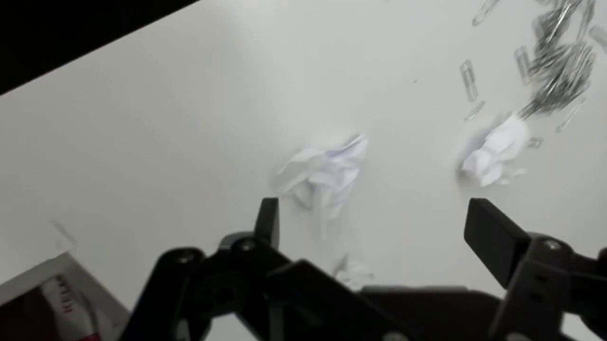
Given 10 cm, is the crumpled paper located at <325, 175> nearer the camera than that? no
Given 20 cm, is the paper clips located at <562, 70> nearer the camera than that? no
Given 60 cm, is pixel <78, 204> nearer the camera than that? yes
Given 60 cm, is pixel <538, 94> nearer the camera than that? yes
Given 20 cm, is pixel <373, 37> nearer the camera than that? no
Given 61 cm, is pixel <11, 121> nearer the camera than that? yes
